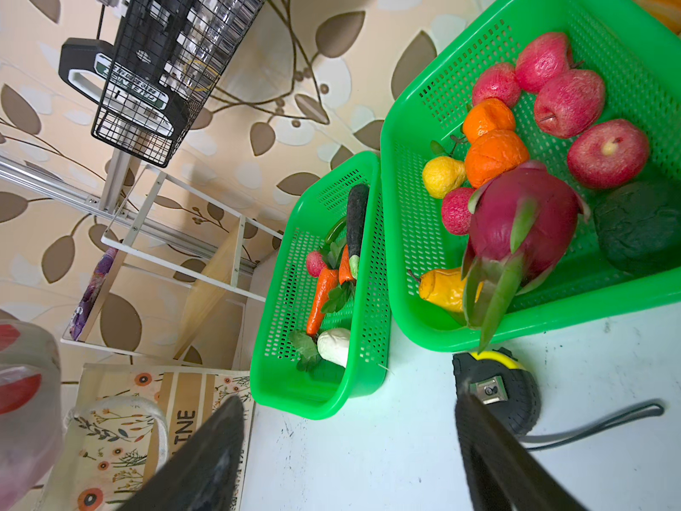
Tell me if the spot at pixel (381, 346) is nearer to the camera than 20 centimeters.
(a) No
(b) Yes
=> a
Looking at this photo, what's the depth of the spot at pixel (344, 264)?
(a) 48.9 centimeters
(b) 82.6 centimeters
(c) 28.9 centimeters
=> a
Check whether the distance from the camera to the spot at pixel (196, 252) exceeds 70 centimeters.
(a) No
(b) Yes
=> b
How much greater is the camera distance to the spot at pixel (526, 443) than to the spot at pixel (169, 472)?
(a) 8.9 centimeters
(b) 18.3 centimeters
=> b
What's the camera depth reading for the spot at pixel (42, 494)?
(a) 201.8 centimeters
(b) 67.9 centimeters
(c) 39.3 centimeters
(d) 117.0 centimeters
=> c
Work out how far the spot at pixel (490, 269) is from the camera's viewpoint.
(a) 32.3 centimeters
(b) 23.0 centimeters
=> b
